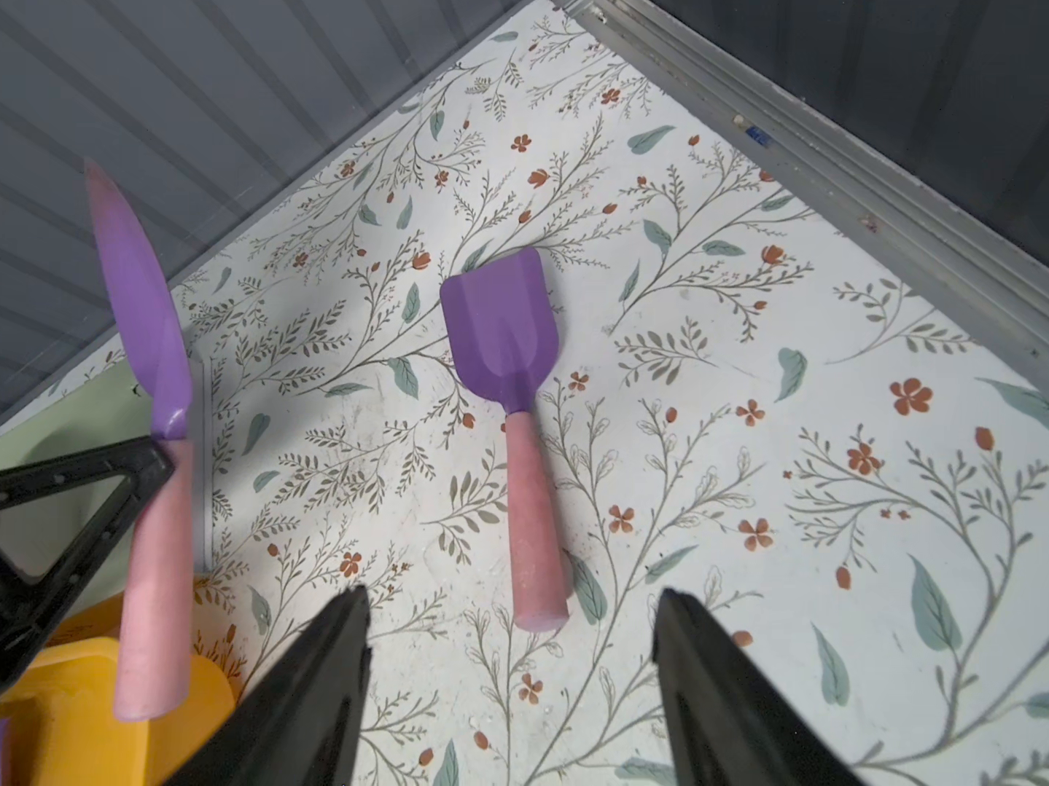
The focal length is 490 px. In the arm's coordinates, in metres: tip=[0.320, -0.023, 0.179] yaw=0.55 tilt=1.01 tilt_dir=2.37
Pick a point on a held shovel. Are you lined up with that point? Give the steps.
Held shovel: at (143, 306)
Spot straight below the gripper: (643, 625)
Error right in the picture ≈ -0.169 m
Error up in the picture ≈ 0.105 m
Picture right, in the arm's axes = (cos(yaw), sin(yaw)) = (cos(0.55), sin(0.55)) = (0.853, 0.523)
Picture up, in the arm's axes = (-sin(yaw), cos(yaw)) = (-0.523, 0.853)
Move = error right × picture right + error up × picture up = -0.169 × (0.853, 0.523) + 0.105 × (-0.523, 0.853) = (-0.199, 0.001) m
Goal = tip + move = (0.320, -0.023) + (-0.199, 0.001) = (0.121, -0.022) m
Length of the move = √((-0.199)² + 0.001²) = 0.199 m
Lined up (within 0.02 m)? 0.199 ≥ 0.02, so no
